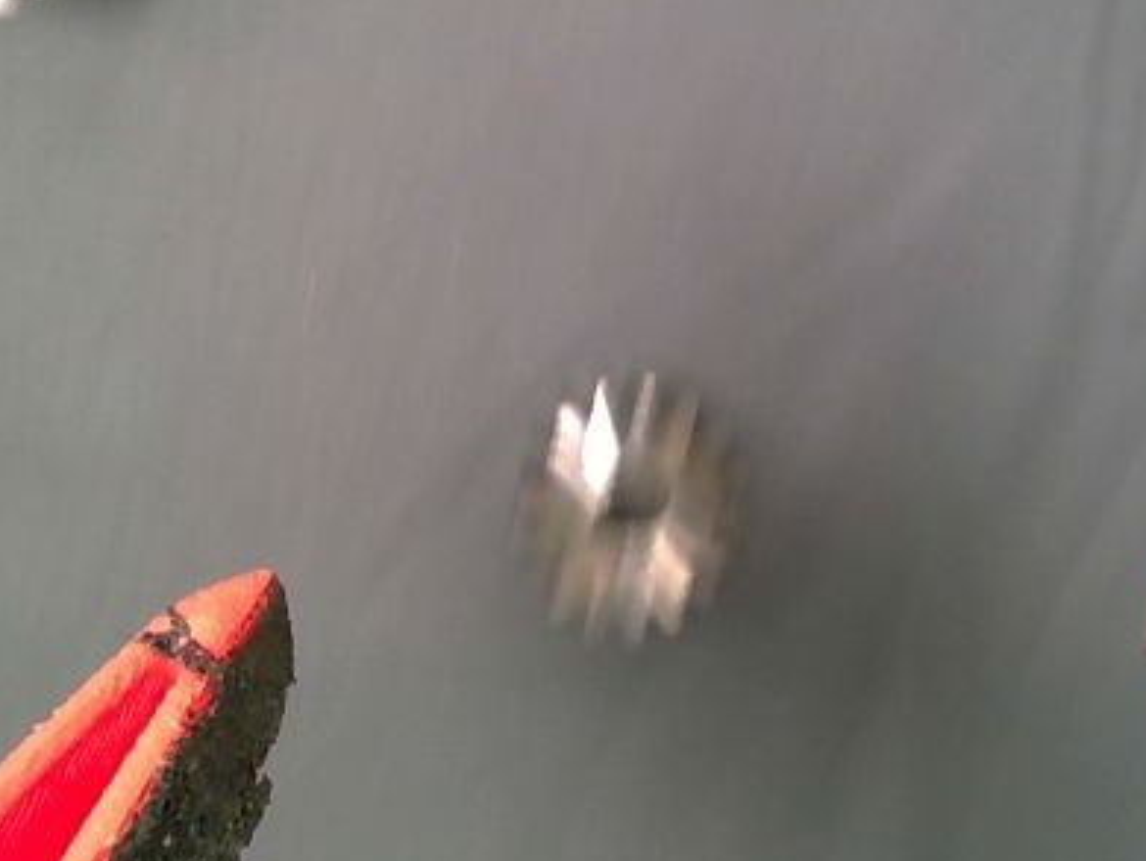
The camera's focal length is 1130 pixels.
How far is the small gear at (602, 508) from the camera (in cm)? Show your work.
Physical size ≈ 5.4 cm
Opposite edges: (524, 508), (730, 508)
Size in pixels = 730 − 524 = 206 px
Depth = focal length × physical size / size in pixels = 1130 × 5.4 / 206 = 29.6 cm
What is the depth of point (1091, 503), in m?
0.308
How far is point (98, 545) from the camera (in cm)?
27.9
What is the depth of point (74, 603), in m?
0.281
